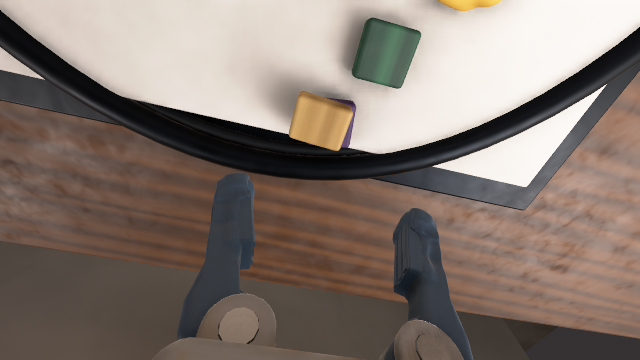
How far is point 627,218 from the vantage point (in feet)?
1.41

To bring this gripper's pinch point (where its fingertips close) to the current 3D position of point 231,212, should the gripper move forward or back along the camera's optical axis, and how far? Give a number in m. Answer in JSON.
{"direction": "back", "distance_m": 0.031}

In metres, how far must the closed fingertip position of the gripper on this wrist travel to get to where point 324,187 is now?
0.28

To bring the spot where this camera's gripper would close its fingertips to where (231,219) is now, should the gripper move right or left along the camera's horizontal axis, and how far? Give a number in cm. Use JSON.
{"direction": "left", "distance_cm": 3.7}

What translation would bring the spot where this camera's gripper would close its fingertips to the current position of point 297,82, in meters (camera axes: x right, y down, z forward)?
(-0.031, -0.132, 0.168)

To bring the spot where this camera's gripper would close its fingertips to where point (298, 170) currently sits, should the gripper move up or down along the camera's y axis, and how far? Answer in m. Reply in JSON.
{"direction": "up", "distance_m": 0.027}

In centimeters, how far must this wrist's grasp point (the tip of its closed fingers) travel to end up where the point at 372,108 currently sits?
22.0

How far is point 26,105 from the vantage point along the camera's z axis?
32.4cm

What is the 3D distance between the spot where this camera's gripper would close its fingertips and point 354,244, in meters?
0.36

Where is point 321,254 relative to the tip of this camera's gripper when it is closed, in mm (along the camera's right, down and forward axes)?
(-1, 134, 355)

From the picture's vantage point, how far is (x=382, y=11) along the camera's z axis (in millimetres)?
255

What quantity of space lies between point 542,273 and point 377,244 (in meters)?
0.37

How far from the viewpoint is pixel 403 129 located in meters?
0.32

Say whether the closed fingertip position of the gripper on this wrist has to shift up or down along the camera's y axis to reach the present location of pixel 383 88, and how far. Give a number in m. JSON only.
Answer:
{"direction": "up", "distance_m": 0.126}

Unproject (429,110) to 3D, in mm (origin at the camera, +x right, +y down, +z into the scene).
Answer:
(140, -89, 306)

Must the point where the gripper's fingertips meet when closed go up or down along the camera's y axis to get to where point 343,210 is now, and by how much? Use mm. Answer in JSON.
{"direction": "down", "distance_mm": 40}

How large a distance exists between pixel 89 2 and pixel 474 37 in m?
0.41

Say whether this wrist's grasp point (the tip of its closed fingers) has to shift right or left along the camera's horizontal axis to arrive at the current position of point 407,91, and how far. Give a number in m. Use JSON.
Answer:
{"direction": "right", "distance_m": 0.104}

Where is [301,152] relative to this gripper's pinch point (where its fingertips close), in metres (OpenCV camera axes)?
(-0.030, -0.053, 0.219)

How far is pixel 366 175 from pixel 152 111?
297 millimetres
